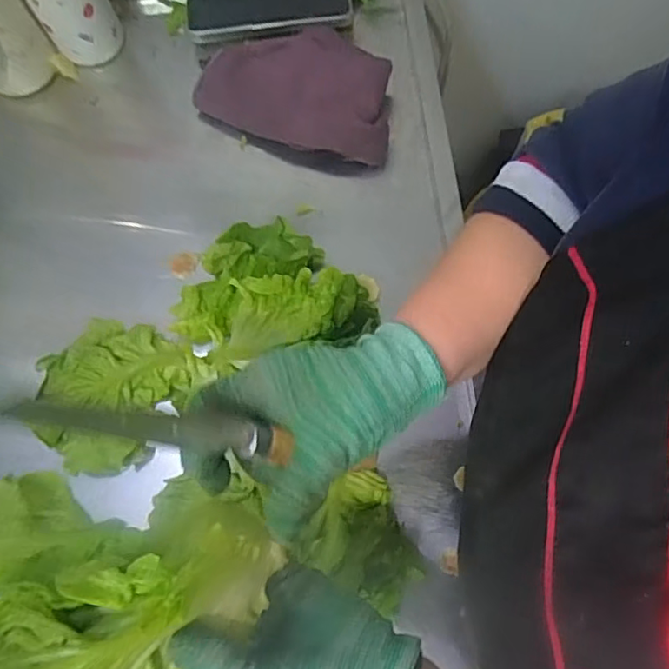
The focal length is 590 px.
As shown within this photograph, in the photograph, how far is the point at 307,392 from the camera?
0.917 feet

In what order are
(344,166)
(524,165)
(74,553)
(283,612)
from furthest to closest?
(344,166) → (524,165) → (283,612) → (74,553)

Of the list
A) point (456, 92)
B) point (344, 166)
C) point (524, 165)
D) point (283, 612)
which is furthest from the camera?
point (456, 92)

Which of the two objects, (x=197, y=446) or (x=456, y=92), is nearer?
(x=197, y=446)

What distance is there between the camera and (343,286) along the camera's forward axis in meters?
0.481

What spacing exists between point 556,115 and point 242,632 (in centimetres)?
66.3

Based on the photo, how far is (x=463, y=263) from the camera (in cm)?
31.7

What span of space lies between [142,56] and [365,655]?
0.620 meters

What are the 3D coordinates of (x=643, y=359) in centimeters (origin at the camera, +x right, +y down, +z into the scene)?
(12.4, 1.1, 22.3)

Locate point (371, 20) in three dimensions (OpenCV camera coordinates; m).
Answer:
(0.045, -0.330, 0.668)

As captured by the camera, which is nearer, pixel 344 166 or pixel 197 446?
pixel 197 446

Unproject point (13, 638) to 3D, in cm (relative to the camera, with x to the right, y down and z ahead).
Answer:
(-12.8, 12.4, 23.8)

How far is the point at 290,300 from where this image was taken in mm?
480

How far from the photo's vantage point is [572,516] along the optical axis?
22.1 cm

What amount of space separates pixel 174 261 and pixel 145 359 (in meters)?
0.099

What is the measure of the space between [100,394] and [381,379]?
0.985 feet

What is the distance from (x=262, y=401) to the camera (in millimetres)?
279

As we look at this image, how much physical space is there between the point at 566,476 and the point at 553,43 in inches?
29.57

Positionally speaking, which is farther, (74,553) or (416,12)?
(416,12)

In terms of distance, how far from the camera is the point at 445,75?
0.852m

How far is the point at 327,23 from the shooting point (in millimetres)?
615

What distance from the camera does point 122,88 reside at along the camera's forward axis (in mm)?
672
